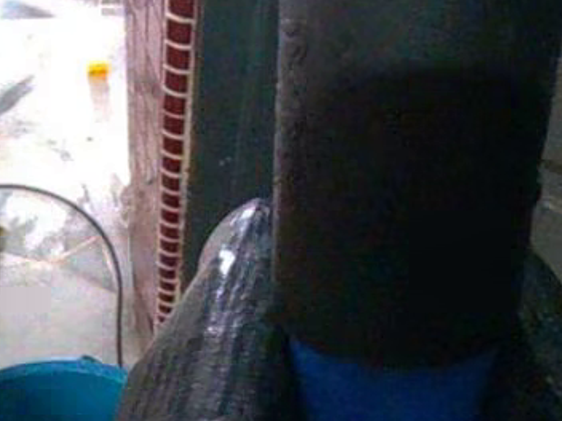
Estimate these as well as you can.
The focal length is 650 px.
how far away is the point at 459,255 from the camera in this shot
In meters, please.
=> Somewhere near 0.056 meters.
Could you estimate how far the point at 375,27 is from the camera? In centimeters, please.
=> About 5.4 centimeters.
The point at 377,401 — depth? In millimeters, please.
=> Looks like 61 millimeters.
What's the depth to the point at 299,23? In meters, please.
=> Roughly 0.057 meters.
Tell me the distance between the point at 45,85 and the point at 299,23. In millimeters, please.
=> Around 1133 millimeters, point to point.
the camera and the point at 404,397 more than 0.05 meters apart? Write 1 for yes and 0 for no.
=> 1
